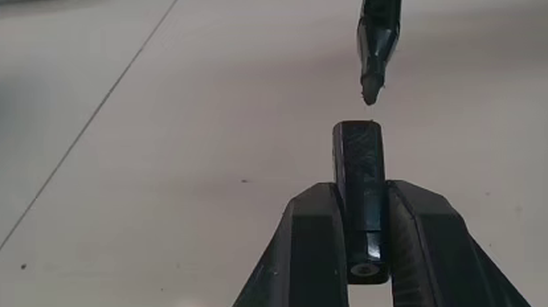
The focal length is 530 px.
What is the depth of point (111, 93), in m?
0.34
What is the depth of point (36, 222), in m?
0.26
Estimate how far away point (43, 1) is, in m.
0.48
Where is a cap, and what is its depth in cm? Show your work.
Position in the image: (359, 195)
Endpoints: (354, 121), (372, 284)
Apparent size = sqrt((372 - 354)^2 + (284 - 121)^2) = 164 px
Physical size: about 3.1 cm
Distance from the camera = focal length * physical size / apparent size = 530 * 3.1 / 164 = 10.0 cm
